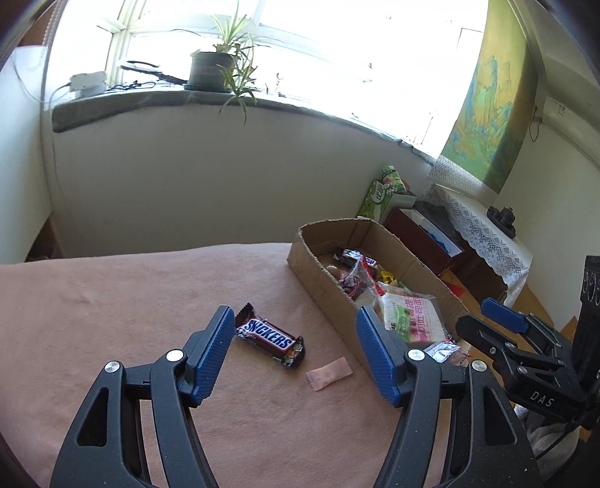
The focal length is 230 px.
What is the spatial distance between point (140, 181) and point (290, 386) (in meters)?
0.622

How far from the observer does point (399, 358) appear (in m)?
0.071

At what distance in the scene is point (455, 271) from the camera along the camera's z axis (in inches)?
48.99

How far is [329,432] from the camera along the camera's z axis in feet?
0.543

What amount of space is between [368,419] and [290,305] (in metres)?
0.166

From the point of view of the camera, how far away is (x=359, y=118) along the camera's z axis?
58.40 inches

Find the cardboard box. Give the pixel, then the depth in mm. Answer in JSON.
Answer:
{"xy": [319, 270], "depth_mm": 256}

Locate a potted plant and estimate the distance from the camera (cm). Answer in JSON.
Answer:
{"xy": [216, 70], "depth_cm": 43.5}

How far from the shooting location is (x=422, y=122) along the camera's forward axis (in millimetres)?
1646

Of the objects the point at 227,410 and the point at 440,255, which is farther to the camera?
the point at 440,255

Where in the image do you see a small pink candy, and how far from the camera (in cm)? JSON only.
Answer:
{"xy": [329, 374], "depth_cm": 21.4}

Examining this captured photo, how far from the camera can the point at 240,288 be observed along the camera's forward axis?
0.910ft

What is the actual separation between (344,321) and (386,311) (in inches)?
2.03

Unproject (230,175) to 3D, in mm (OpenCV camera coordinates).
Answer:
(-193, -217, 636)

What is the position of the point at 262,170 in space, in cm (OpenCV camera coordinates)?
(-10.2, -24.1, 67.1)

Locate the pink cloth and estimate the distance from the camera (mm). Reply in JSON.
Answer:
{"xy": [113, 319], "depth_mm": 186}

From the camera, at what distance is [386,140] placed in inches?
30.37

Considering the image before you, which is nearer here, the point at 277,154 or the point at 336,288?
the point at 336,288

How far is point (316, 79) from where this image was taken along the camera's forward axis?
45.93 inches

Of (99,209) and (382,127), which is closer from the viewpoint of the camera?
(99,209)

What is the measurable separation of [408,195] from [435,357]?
2.709 feet
